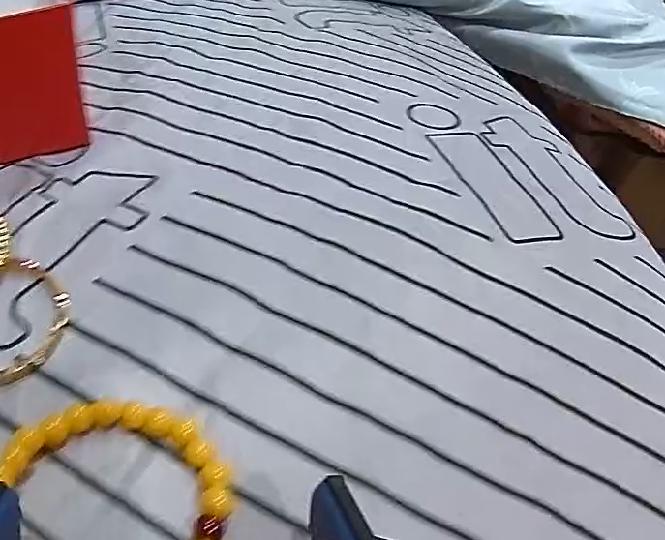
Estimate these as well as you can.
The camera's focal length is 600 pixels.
- In terms of distance to the camera, which is greater: the spot at [185, 205] or the spot at [238, 387]? Tell me briefly.
- The spot at [185, 205], by depth.
- How far away from the viewer does the spot at [442, 428] sit? Give it in millimetres. Tell me briefly.
- Roughly 162 mm from the viewpoint.
- I need the actual distance from the spot at [6, 350] to the spot at [238, 387], not the on-screen one. Give it in millimetres. Tell me briefly.
- I get 72 mm.
